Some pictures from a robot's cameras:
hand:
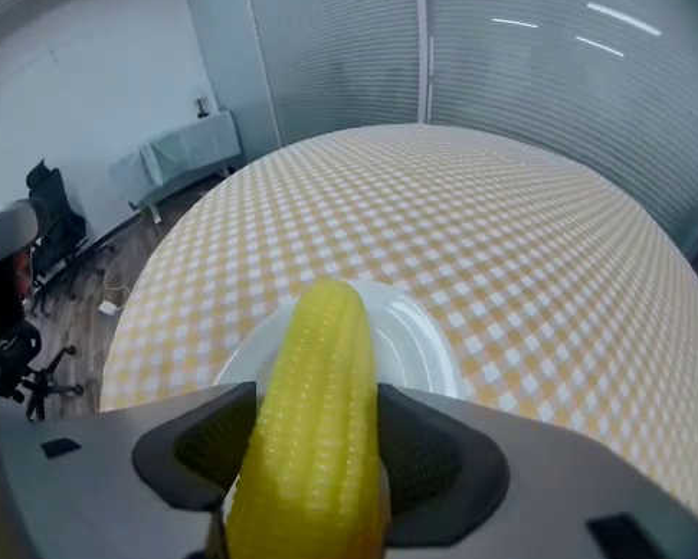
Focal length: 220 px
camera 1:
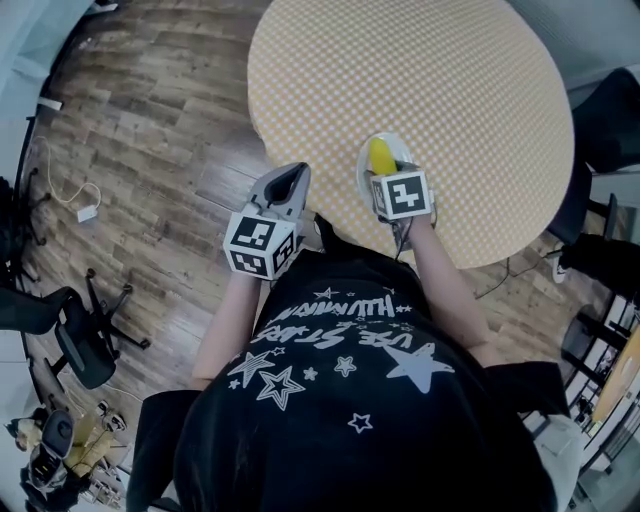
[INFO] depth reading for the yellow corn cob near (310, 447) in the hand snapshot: 7.0 centimetres.
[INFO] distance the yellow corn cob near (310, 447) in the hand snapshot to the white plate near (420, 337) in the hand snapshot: 8.1 centimetres.
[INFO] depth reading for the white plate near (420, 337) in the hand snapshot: 12.2 centimetres.
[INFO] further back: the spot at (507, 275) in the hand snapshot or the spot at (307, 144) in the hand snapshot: The spot at (307, 144) in the hand snapshot.
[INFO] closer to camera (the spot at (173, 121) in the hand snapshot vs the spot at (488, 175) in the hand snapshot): The spot at (488, 175) in the hand snapshot.
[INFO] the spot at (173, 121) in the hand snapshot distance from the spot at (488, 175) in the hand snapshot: 272.1 centimetres.
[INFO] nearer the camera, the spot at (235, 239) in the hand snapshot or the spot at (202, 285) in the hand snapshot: The spot at (202, 285) in the hand snapshot.
